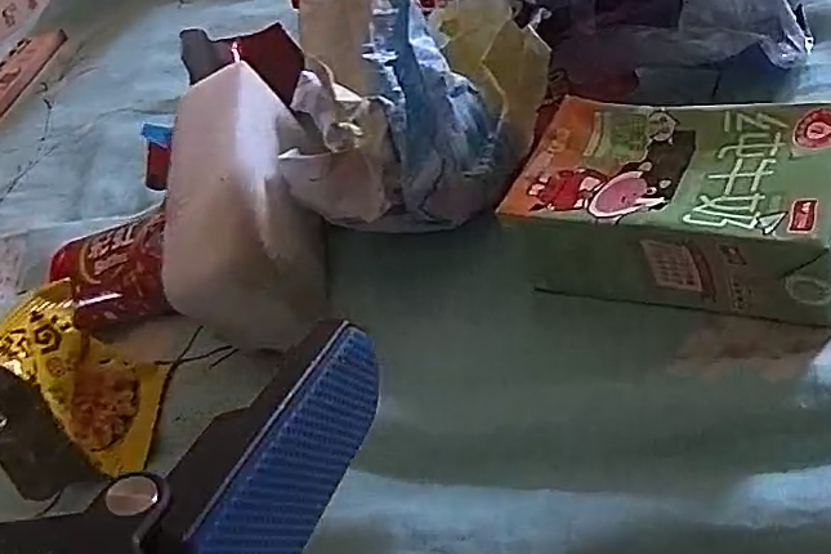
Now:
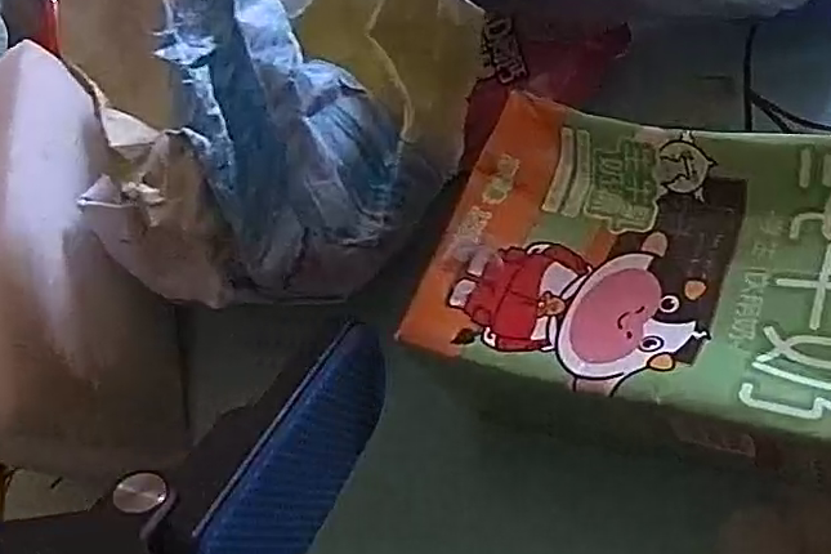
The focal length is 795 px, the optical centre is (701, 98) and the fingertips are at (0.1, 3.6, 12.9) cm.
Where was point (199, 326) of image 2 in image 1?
[340, 246]
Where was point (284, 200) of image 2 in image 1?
[431, 145]
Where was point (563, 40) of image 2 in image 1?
[595, 82]
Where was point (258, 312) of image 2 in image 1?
[386, 246]
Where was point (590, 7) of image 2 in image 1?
[612, 57]
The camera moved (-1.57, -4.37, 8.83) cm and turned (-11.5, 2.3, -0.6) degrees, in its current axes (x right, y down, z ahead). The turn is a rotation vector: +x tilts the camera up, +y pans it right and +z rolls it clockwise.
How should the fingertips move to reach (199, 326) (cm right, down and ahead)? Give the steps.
Match in image 1: (340, 246)
Lens distortion: too large to triangulate
Estimated depth: about 13.9 cm
Right of the camera: about -10.7 cm
Down from the camera: about 4.8 cm
Offset = (right, down, depth) - fingertips = (-10.7, 4.8, 13.9) - (0.1, 3.6, 12.9) = (-10.8, 1.2, 1.0) cm
Between the fingers? no
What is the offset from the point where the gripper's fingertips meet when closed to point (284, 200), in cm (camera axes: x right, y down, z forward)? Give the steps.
Match in image 1: (431, 145)
Lens distortion: large, but it mostly cancels out here
Without the rotation = (431, 145) rotated by (11.5, -2.3, 0.6) degrees = (393, -19)
Shift in y = -19 - 200 = -219 px
Pixels from centre = -19 - 98 = -117 px
Depth = (focal length * move down - pixels from centre * move ahead) / shift = (795 * (-4.37) - (-117) * 8.83) / (-219) = (-3474.15 - (-1033.11)) / (-219) = -2441.04 / (-219) = 11.1 cm
Right of the camera: about -6.5 cm
Down from the camera: about 1.6 cm
Offset = (right, down, depth) - fingertips = (-6.5, 1.6, 11.1) - (0.1, 3.6, 12.9) = (-6.6, -2.0, -1.8) cm
Between the fingers? no
